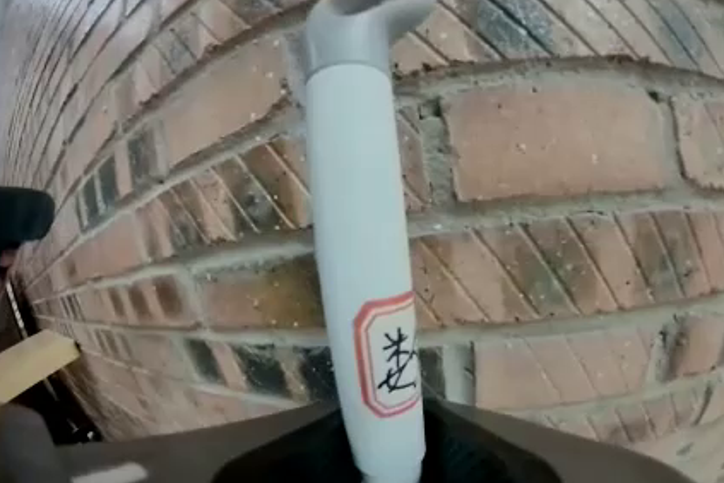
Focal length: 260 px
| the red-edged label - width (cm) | 1.7 |
